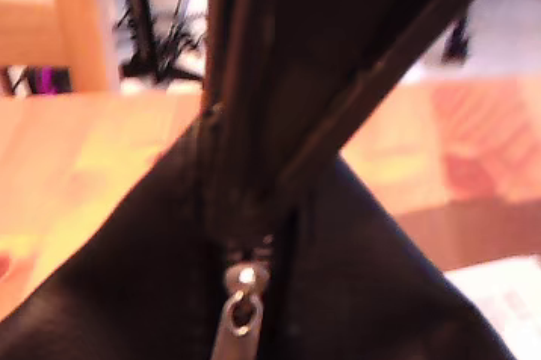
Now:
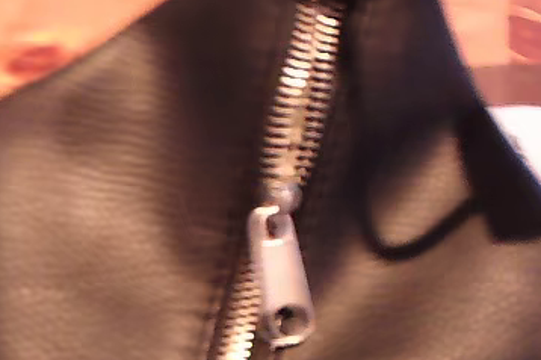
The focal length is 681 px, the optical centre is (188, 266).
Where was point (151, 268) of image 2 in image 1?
out of view
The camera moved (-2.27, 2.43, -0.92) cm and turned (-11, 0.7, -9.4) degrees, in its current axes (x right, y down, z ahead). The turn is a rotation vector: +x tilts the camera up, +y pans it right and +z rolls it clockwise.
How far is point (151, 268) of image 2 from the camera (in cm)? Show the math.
Same point in image 1: out of view, so can't triangulate
Estimated depth ≈ 13.9 cm
